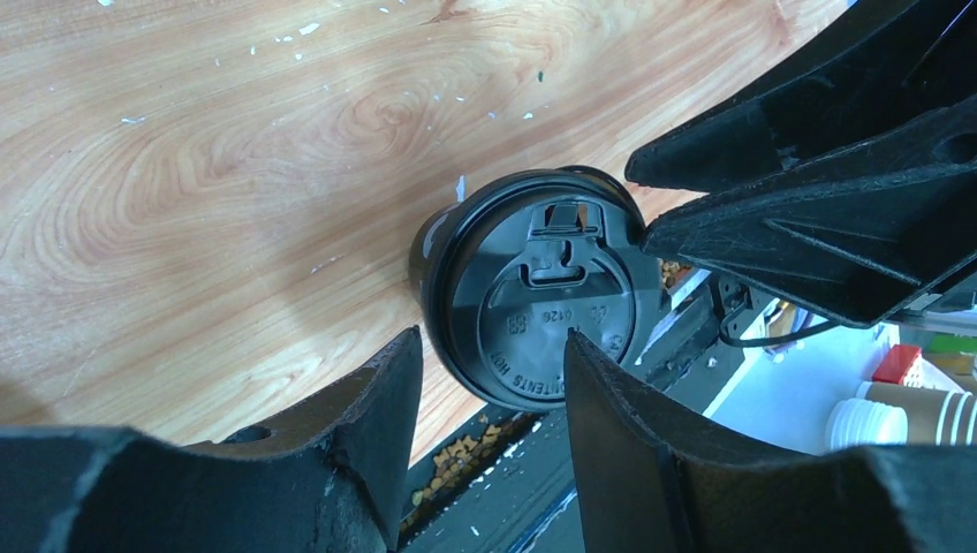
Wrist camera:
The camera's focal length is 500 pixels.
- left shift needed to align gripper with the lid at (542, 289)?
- No.
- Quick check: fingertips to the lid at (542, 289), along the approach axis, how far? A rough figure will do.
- 2 centimeters.
